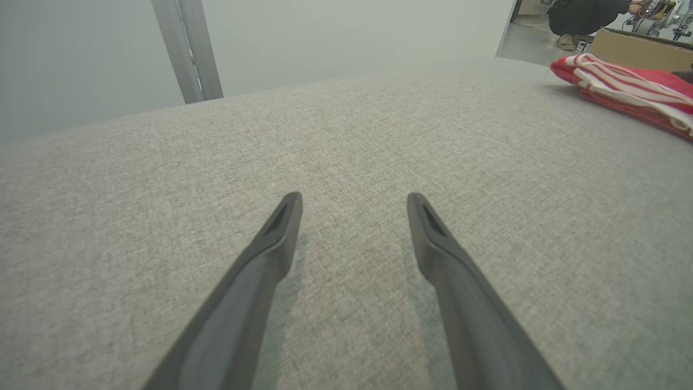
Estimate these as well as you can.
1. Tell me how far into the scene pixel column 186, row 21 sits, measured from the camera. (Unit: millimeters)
445
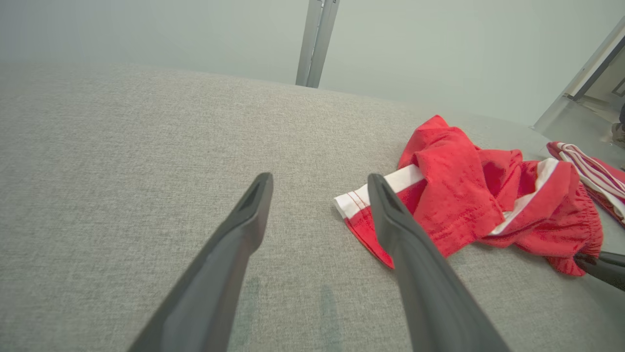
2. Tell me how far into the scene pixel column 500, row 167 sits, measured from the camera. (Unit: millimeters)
210
